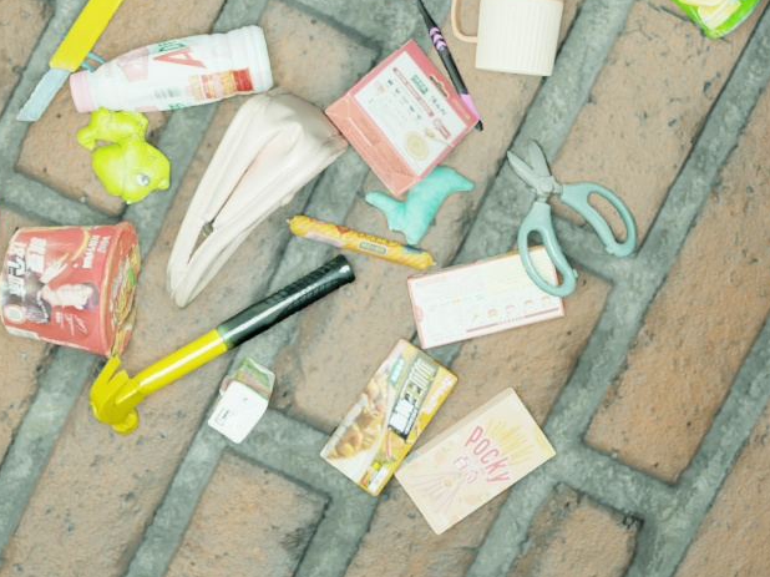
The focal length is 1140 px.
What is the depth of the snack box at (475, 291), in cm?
121.0
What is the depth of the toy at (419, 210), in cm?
119.5
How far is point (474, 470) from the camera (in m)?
1.217
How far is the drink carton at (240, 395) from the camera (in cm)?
115.9
